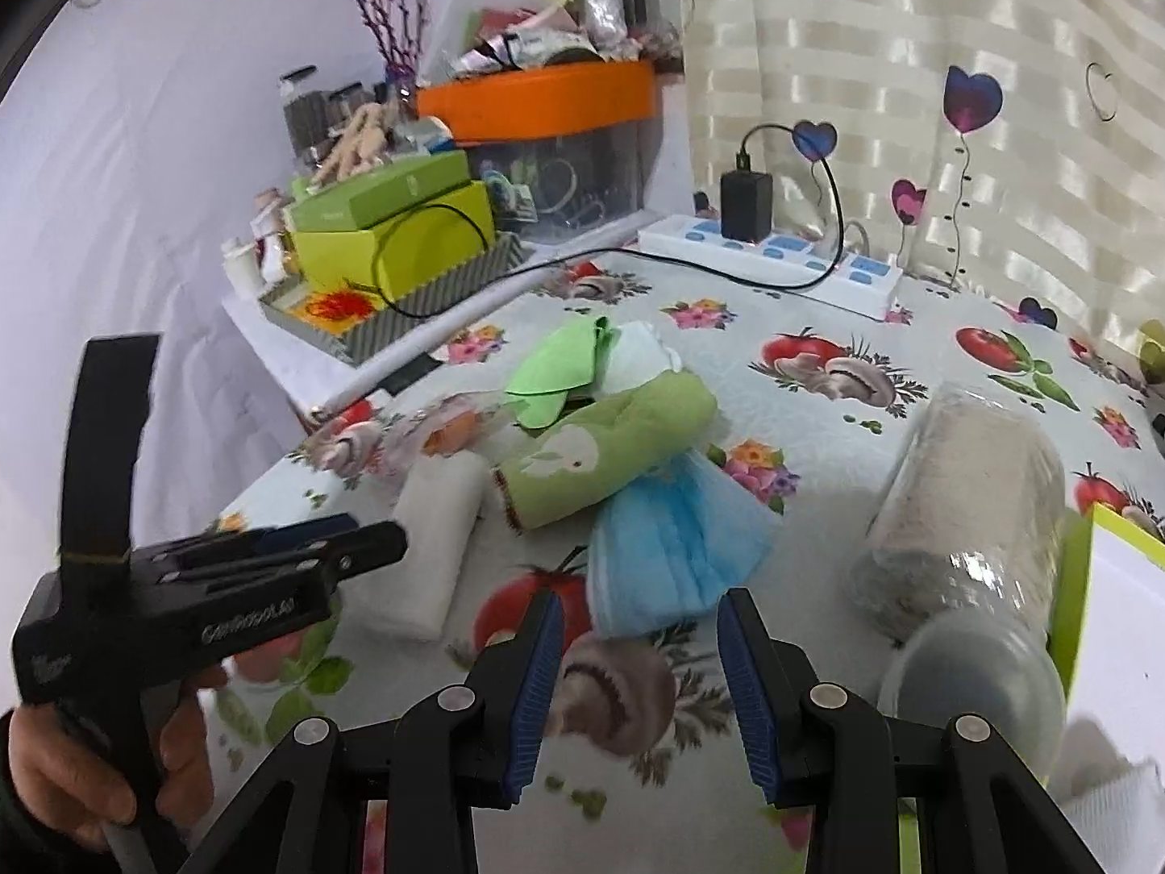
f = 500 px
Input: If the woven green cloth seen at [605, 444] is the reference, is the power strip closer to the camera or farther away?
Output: Farther
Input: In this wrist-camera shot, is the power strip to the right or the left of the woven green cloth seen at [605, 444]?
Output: Right
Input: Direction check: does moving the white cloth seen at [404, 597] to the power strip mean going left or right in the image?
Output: Right
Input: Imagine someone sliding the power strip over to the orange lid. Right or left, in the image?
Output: Left
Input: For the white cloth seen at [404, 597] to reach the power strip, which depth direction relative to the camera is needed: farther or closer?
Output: Farther
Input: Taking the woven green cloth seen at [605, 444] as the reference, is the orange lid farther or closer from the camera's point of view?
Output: Farther
